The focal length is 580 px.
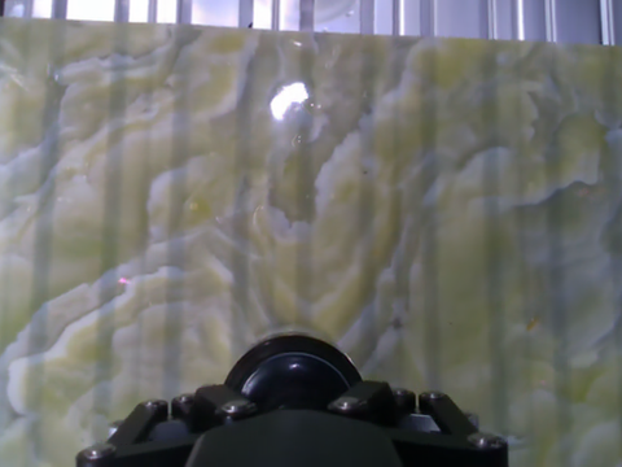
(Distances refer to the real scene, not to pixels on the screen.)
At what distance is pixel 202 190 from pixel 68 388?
143mm

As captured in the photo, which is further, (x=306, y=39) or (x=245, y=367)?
(x=306, y=39)

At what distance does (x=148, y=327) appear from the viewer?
1.167ft

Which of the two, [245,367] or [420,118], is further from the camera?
[420,118]

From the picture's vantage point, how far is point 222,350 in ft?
1.17

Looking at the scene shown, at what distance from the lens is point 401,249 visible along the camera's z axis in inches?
14.62

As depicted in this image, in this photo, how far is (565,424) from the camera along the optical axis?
365 millimetres

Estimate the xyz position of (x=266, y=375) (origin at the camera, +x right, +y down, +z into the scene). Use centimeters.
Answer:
(-1.7, 5.4, 22.3)

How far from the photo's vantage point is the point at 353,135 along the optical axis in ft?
1.24

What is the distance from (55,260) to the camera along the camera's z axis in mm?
357

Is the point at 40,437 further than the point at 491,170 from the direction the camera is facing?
No

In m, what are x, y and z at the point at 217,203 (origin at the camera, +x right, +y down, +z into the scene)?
(-0.059, -0.019, 0.367)

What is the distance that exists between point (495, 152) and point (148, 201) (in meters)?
0.23

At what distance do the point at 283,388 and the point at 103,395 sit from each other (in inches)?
7.00

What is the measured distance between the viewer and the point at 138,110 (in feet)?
1.22

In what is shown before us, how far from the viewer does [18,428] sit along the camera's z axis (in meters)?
0.34

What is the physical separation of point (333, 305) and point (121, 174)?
0.512 feet

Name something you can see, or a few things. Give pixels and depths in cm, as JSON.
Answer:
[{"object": "lid", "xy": [292, 370], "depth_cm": 22.3}]
